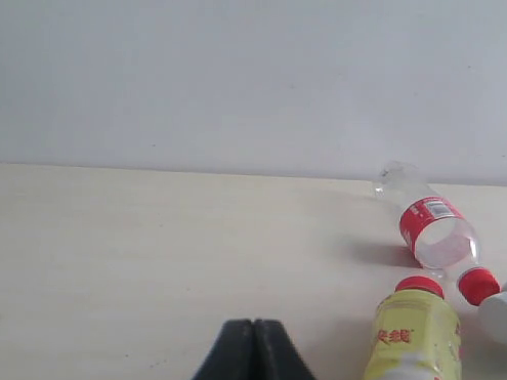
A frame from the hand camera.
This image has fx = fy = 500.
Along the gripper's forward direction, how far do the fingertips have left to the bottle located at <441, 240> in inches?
~13.9 in.

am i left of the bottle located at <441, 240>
Yep.

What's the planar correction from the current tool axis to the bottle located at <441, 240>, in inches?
Right 7.2 in and down 4.6 in.

